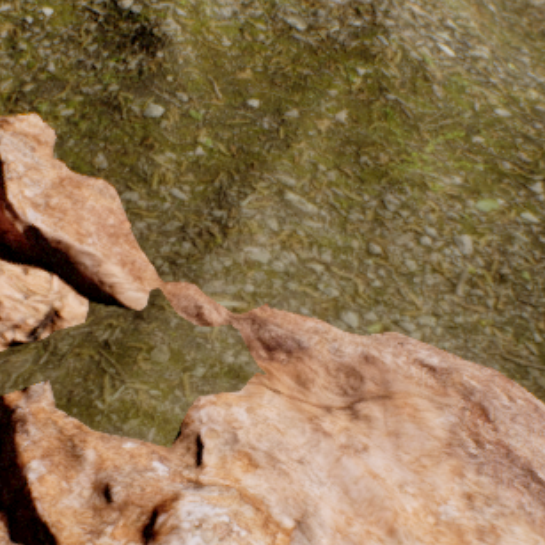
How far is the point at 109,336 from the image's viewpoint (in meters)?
24.5

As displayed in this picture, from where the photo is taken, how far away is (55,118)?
1427 inches

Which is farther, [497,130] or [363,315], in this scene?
[497,130]

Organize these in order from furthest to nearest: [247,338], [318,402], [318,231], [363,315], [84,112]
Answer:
[84,112] > [318,231] > [363,315] > [247,338] > [318,402]

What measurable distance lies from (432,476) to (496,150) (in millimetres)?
25115

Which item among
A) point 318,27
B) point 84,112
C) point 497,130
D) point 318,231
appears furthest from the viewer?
point 318,27

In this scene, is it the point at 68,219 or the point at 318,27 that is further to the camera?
the point at 318,27

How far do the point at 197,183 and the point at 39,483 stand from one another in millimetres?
19577

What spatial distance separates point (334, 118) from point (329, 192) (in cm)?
744

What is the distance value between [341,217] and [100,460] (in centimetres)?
1905

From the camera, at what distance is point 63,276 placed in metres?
26.8

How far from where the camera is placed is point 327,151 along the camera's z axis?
35.8 m

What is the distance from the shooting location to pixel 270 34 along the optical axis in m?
44.6

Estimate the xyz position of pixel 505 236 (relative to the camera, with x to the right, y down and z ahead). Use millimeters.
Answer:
(12650, -1725, 32832)

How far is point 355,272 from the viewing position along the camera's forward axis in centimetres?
2972

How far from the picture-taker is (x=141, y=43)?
40947 mm

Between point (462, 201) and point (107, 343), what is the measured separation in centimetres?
2201

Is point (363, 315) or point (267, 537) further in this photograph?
point (363, 315)

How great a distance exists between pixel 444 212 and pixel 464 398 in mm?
13193

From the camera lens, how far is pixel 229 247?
1150 inches

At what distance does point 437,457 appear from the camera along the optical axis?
2146cm

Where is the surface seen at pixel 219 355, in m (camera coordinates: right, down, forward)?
(-2.38, 3.73, 24.40)

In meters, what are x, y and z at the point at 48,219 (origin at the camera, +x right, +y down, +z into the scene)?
(-11.09, -2.52, 27.62)
